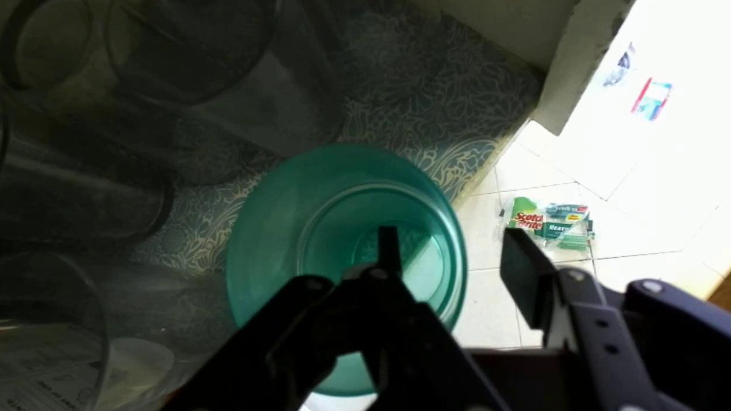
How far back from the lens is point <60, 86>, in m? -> 0.214 m.
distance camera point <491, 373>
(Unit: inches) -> Roughly 3.5 in.
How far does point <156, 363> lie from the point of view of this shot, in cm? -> 22.2 cm or so.
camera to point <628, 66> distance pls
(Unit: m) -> Approximately 0.732 m.
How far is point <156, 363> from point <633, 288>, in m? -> Approximately 0.216 m.
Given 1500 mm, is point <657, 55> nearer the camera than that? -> Yes
